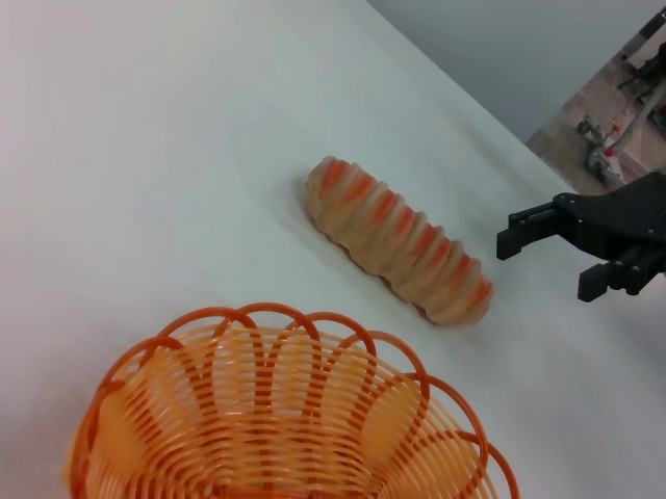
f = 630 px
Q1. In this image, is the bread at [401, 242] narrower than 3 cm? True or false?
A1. False

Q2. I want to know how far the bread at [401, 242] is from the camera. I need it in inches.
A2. 15

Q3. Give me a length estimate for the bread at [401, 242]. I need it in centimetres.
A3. 14

